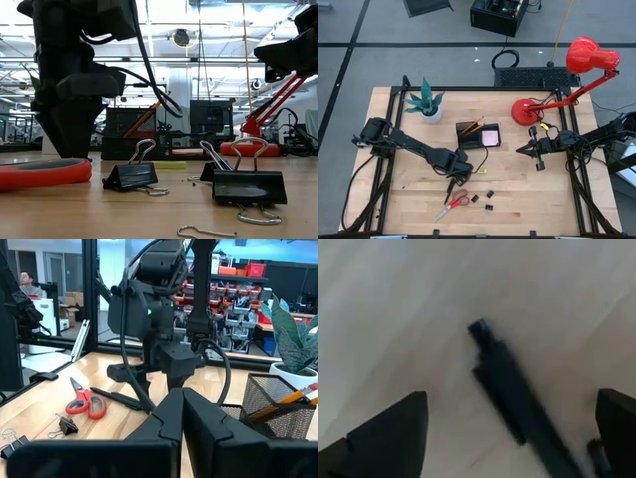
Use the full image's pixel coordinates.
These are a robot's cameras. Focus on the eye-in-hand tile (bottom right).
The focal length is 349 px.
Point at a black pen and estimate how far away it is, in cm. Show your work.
Position in the image: (534, 422)
Edges: (518, 441), (551, 421)
Span in the image = sqrt((551 - 518)^2 + (441 - 421)^2) = 39 px
Physical span ≈ 1.2 cm
Depth = focal length * physical span / span in the image = 349 * 1.2 / 39 = 10.7 cm
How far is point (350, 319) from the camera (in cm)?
10.6
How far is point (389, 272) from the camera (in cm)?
10.3
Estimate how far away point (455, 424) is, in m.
0.110
